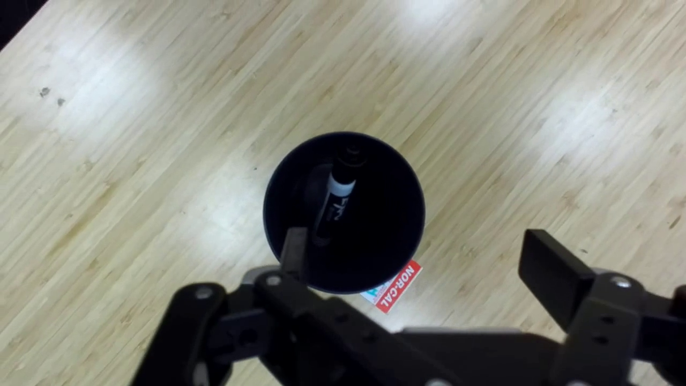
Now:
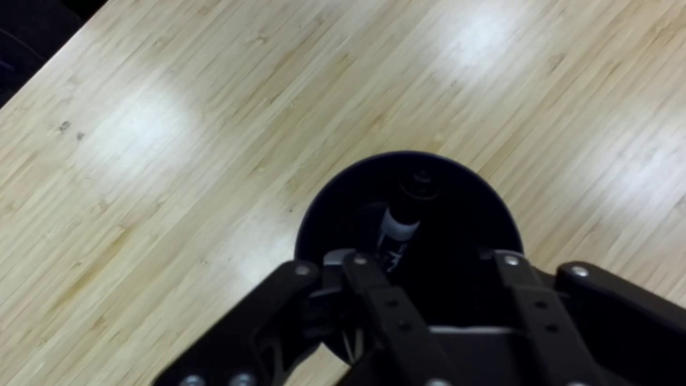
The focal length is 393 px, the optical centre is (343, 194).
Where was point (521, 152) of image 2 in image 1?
[444, 120]
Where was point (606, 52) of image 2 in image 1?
[515, 37]
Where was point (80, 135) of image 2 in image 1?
[61, 100]
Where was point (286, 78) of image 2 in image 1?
[249, 52]
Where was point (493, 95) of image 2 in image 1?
[424, 72]
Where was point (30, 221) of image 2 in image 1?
[20, 178]
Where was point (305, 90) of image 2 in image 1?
[265, 63]
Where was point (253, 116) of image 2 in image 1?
[220, 86]
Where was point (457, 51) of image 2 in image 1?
[395, 33]
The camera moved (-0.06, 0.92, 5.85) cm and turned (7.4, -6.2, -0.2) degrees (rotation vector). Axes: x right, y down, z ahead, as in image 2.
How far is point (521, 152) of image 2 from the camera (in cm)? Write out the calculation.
In image 1: (444, 120)
Lens distortion: small
Without the rotation = (444, 120) rotated by (-7.4, 6.2, 0.2) degrees = (489, 170)
Parallax in x = 489 - 521 = -32 px
Pixels from centre = 489 - 343 = 146 px
Depth = (focal length × move right - pixels from centre × move ahead) / parallax = (393 × (-0.06) - 146 × 5.85) / (-32) = (-23.58 - 854.1) / (-32) = -877.68 / (-32) = 27.4 cm
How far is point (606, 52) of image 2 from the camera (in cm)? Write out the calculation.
In image 1: (515, 37)
Lens distortion: small
Without the rotation = (515, 37) rotated by (-7.4, 6.2, 0.2) degrees = (560, 87)
Parallax in x = 560 - 606 = -46 px
Pixels from centre = 560 - 343 = 217 px
Depth = (focal length × move right - pixels from centre × move ahead) / parallax = (393 × (-0.06) - 217 × 5.85) / (-46) = (-23.58 - 1269.45) / (-46) = -1293.03 / (-46) = 28.1 cm
